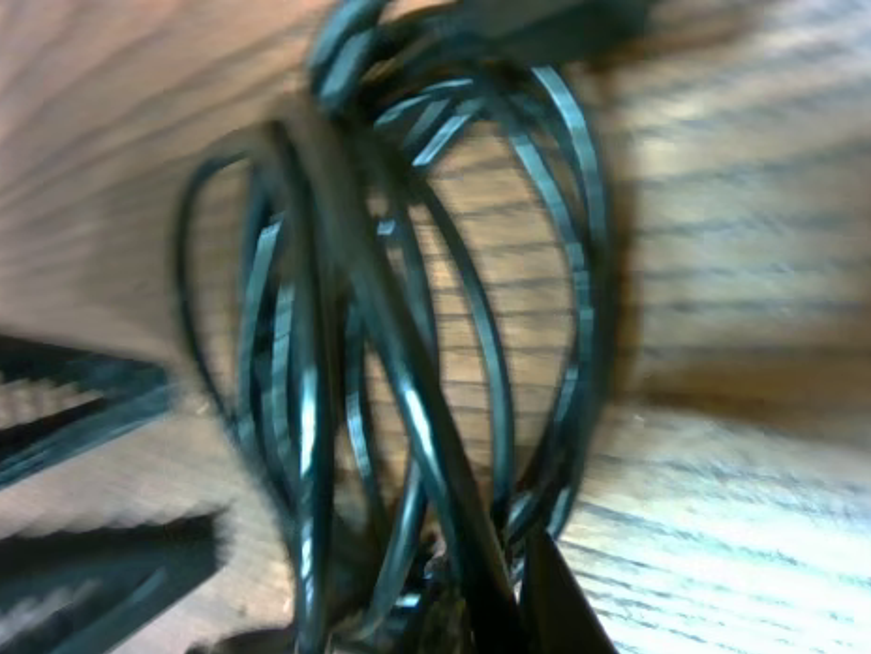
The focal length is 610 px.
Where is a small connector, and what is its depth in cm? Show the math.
Pixel: (537, 31)
Endpoints: (472, 32), (639, 32)
Size in the image = 639 - 472 = 167 px
Real size: about 2.9 cm
Distance from the camera = focal length * real size / size in the image = 610 * 2.9 / 167 = 10.6 cm
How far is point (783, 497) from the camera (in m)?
0.108
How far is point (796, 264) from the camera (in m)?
0.100
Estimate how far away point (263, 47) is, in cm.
14.3
